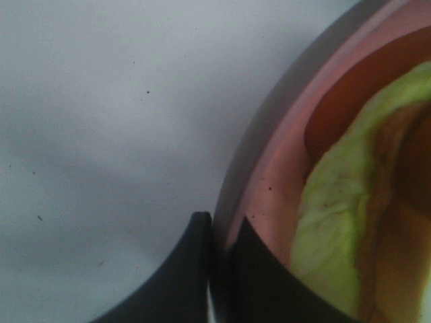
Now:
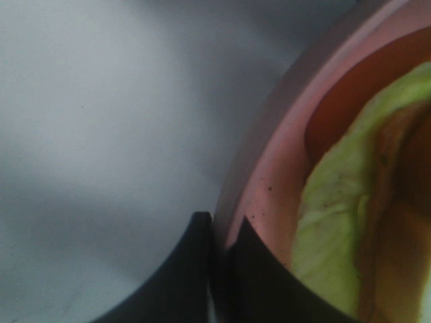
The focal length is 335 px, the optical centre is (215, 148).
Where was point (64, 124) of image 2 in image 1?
[247, 52]
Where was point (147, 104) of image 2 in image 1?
[314, 24]
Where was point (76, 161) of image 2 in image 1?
[255, 88]
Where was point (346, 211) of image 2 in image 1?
moved
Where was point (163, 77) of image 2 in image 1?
out of view
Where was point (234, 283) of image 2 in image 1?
on the gripper
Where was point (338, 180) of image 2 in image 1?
moved
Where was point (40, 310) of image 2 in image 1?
hidden
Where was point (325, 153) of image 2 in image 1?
moved
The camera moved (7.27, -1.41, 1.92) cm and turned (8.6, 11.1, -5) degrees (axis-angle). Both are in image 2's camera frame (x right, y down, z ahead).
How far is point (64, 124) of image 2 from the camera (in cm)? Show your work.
In image 1: (247, 52)
Lens distortion: small
Corrected for the turn = (247, 52) rotated by (-8.6, -11.1, 5) degrees = (188, 105)
Disparity in x = 188 − 64 = 124 px
Pixels from centre = 188 − 215 = -27 px
Depth = (focal length × move right − pixels from centre × move ahead) / disparity = (335 × 7.27 − (-27) × 1.92) / 124 = (2435.45 − (-51.84)) / 124 = 2487.29 / 124 = 20.1 cm
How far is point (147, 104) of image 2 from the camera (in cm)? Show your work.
In image 1: (314, 24)
Lens distortion: small
Corrected for the turn = (314, 24) rotated by (-8.6, -11.1, 5) degrees = (251, 88)
Disparity in x = 251 − 147 = 104 px
Pixels from centre = 251 − 215 = 36 px
Depth = (focal length × move right − pixels from centre × move ahead) / disparity = (335 × 7.27 − 36 × 1.92) / 104 = (2435.45 − 69.12) / 104 = 2366.33 / 104 = 22.8 cm
